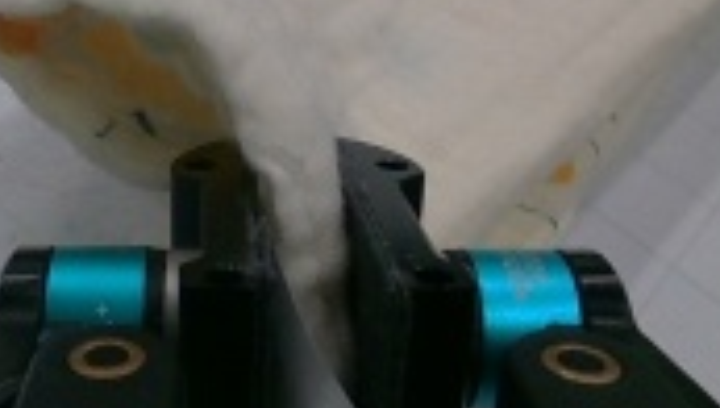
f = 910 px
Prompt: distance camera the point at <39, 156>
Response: 0.15 meters

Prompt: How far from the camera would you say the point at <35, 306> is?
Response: 0.08 meters

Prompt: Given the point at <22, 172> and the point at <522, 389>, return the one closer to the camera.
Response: The point at <522, 389>

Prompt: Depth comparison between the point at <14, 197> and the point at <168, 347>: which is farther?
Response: The point at <14, 197>

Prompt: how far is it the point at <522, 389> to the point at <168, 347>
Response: 0.03 meters

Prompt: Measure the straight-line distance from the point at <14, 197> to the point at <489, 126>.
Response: 0.08 meters

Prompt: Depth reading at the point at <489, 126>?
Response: 0.17 meters

